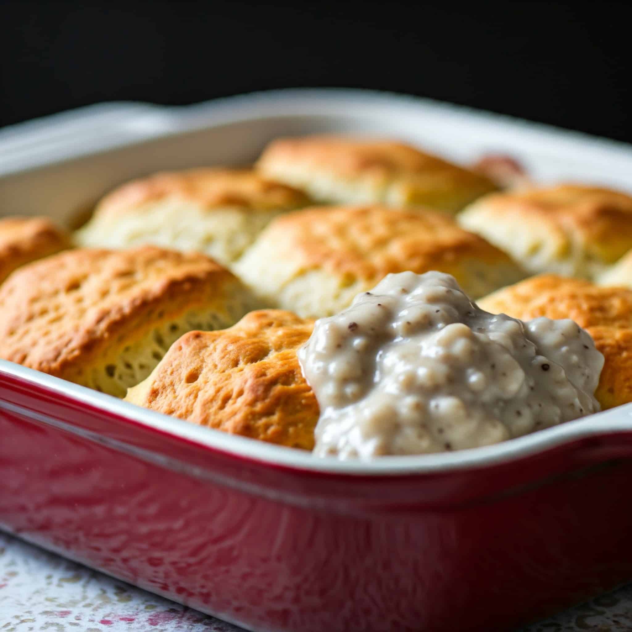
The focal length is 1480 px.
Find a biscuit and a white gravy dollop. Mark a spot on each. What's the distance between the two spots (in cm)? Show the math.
Biscuit: pixel (364, 256), depth ≈ 39.0 cm
White gravy dollop: pixel (440, 373), depth ≈ 29.8 cm
Difference in the image plane ≈ 3.0 cm
Depth difference = 39.0 - 29.8 = 9.2 cm
Total distance = √(difference in the image plane² + depth difference²) = √(3.0² + 9.2²) = 9.7 cm
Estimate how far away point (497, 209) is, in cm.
44.5
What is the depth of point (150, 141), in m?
0.505
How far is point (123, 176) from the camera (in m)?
0.500
